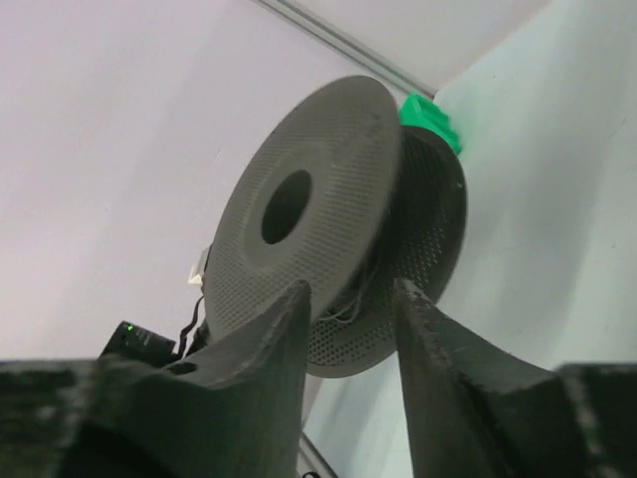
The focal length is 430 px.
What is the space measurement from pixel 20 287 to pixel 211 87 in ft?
1.516

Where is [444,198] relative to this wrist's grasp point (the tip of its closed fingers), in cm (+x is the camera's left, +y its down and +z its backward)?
(-6.0, -4.1, -9.0)

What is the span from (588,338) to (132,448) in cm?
33.8

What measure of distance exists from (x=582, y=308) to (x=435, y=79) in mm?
684

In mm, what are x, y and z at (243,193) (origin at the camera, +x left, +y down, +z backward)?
(59, -36, -348)

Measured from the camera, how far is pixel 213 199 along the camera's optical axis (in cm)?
79.7

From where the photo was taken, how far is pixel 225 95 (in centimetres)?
82.5

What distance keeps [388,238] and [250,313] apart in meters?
0.101

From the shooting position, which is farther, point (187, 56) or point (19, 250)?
point (187, 56)

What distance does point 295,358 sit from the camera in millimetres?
112

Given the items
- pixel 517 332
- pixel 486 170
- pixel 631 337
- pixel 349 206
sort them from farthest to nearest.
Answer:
1. pixel 486 170
2. pixel 517 332
3. pixel 631 337
4. pixel 349 206

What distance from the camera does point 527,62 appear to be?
56.9cm

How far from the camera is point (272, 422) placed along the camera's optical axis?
0.083 meters

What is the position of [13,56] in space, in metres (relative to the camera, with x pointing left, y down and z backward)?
(0.493, -0.296, -0.732)

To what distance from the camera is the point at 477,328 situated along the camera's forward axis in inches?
16.62

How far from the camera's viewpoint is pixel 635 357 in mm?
258

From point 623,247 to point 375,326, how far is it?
20.7 cm

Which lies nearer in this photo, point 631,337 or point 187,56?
point 631,337

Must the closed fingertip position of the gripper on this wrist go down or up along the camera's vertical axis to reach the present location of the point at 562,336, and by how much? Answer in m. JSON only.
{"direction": "down", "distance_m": 0.058}

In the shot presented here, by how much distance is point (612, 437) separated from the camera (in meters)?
0.030

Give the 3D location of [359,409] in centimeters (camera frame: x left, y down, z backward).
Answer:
(-5.7, 23.4, -58.1)

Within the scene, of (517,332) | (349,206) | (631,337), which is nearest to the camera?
(349,206)

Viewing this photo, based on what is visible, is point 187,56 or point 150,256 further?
point 187,56

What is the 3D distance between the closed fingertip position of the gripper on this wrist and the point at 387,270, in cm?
9.3

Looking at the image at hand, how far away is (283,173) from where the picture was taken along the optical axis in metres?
0.308

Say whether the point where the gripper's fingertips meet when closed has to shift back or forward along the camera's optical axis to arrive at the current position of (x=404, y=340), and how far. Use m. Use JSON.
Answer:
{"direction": "back", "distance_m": 0.027}

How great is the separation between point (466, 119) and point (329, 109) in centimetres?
46.4
